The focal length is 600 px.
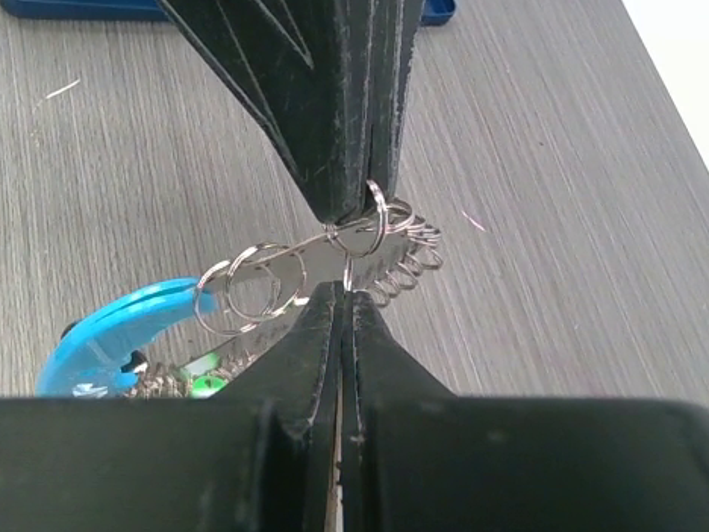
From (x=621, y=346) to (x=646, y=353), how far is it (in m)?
0.025

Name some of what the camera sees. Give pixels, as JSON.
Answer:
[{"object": "tiny green-tagged key", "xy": [203, 367]}]

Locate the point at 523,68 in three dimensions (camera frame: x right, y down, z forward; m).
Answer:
(0.157, -0.183, 0.542)

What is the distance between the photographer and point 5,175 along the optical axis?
12.62 inches

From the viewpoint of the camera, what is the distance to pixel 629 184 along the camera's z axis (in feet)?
1.780

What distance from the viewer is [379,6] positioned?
0.421 feet

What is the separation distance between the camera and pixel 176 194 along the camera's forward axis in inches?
14.06

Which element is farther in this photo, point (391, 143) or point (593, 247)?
point (593, 247)

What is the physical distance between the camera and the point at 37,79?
34.7 cm

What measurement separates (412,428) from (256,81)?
4.76 inches

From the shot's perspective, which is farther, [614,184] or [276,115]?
[614,184]

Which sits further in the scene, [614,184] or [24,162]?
[614,184]

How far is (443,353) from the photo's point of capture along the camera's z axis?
1.292 ft

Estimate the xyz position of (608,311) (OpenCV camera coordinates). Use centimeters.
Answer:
(20.1, 3.6, 47.1)

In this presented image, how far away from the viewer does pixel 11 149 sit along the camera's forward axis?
0.327m

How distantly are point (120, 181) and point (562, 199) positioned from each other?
0.349 meters

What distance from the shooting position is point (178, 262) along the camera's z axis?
34.2 cm

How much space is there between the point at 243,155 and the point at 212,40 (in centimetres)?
24.8
